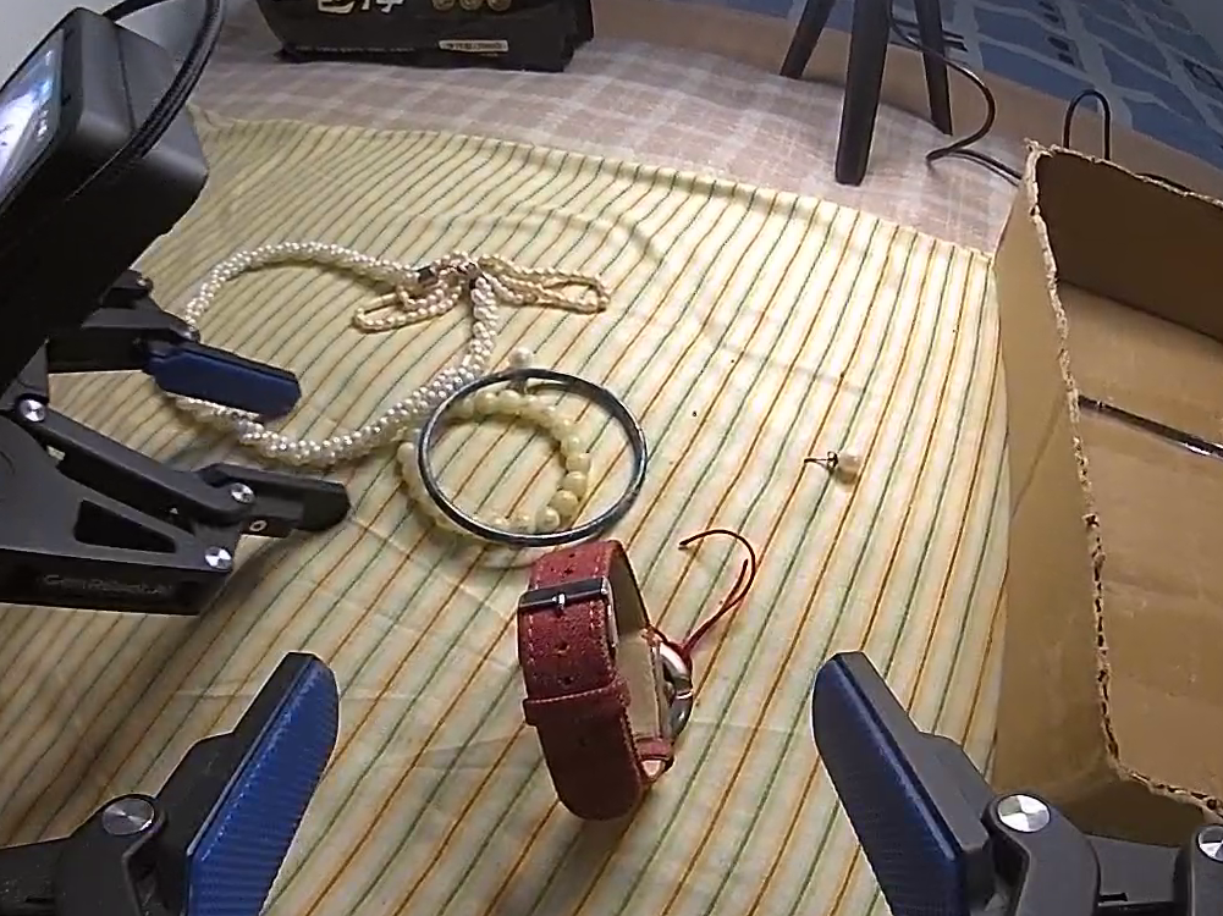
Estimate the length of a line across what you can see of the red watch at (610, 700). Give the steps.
Actual size: about 5.5 cm
Edge pixels: (549, 552), (646, 786)
Size in the image = sqrt((646 - 549)^2 + (786 - 552)^2) = 253 px
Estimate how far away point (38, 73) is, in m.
0.110
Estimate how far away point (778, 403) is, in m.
0.249
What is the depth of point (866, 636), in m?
0.195
